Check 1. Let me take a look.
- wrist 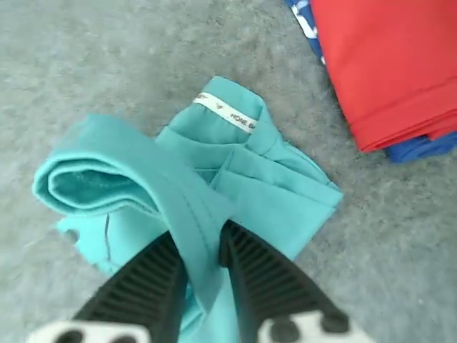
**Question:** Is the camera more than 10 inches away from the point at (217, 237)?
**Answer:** No

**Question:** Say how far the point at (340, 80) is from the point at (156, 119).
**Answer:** 5.0 inches

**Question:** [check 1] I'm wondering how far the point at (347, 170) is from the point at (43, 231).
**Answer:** 8.7 inches

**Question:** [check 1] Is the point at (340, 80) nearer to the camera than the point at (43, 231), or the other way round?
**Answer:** The point at (340, 80)

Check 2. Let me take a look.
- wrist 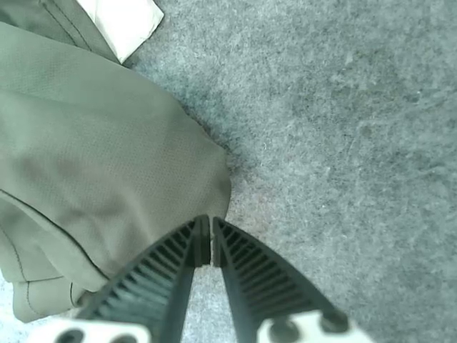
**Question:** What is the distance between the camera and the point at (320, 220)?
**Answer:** 7.9 inches

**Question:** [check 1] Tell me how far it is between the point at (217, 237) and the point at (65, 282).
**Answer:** 6.3 inches

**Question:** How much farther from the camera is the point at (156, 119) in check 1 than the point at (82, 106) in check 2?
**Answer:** 3.6 inches

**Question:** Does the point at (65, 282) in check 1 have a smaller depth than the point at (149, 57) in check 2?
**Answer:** No

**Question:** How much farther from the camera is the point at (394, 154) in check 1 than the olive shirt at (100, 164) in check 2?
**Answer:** 2.5 inches

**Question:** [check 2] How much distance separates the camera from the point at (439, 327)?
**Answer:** 8.2 inches

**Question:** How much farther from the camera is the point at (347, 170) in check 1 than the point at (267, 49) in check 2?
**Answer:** 1.6 inches

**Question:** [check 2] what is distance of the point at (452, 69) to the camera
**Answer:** 7.1 inches

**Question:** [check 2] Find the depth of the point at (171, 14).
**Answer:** 7.4 inches

